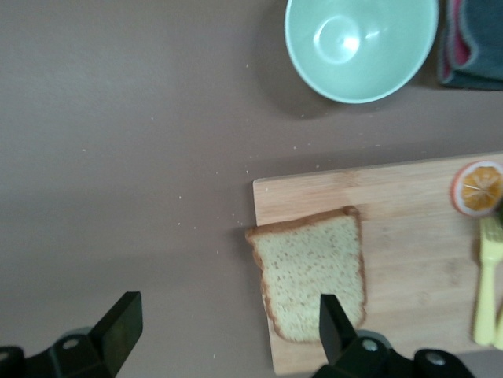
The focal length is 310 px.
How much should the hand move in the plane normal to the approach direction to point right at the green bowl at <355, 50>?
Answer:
right: 4.2in; up: 6.9in
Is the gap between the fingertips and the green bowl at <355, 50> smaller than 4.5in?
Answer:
no
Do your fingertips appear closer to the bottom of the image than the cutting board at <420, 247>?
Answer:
yes
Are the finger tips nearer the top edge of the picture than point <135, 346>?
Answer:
yes
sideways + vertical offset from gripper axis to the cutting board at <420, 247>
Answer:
right: 7.6in; down: 0.9in
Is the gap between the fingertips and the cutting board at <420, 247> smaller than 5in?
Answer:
no
